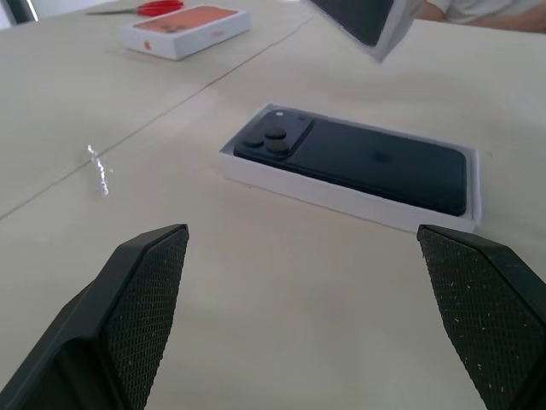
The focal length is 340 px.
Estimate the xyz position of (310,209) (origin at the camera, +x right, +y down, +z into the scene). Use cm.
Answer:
(2.6, 0.3, 23.1)

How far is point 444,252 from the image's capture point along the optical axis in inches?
3.41

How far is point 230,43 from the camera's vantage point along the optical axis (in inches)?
19.46

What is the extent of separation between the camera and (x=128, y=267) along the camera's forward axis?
6.8cm

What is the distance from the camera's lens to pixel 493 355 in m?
0.068

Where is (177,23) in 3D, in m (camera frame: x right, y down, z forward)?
(-0.135, -0.257, 0.469)

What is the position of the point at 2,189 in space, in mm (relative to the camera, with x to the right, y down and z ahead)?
(-198, -12, 242)

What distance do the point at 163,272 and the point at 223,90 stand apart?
327 mm

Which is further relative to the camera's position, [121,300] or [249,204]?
[249,204]

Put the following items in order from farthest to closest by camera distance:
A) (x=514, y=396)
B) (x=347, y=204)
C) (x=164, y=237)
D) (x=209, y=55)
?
(x=209, y=55)
(x=347, y=204)
(x=164, y=237)
(x=514, y=396)

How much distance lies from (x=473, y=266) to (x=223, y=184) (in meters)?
0.195

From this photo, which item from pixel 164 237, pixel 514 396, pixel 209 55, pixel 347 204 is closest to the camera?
pixel 514 396

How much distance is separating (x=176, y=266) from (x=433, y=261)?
0.071 metres

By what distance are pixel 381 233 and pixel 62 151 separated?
0.856ft

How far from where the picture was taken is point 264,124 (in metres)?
0.268

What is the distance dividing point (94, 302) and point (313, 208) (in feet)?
0.598

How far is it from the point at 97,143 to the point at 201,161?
97mm

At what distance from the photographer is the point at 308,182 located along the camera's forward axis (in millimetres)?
225

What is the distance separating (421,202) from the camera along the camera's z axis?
20.4 cm

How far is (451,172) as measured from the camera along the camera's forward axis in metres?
0.227

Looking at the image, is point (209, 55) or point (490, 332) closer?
point (490, 332)

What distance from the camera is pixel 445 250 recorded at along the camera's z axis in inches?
3.39

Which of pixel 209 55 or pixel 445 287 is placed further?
pixel 209 55
